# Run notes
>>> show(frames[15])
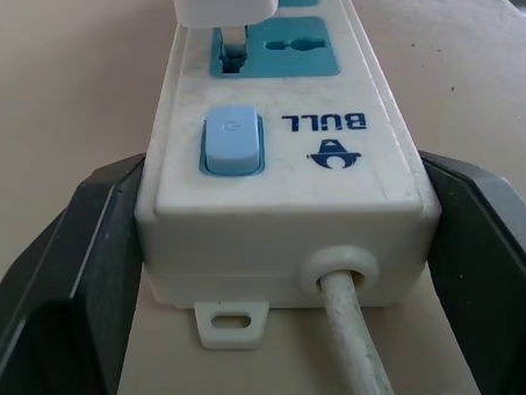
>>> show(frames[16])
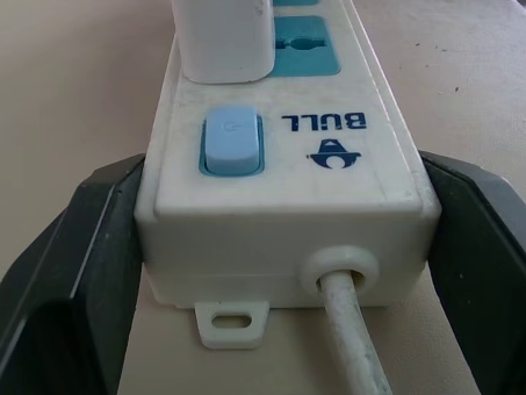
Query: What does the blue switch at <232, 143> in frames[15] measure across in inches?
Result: 0.5
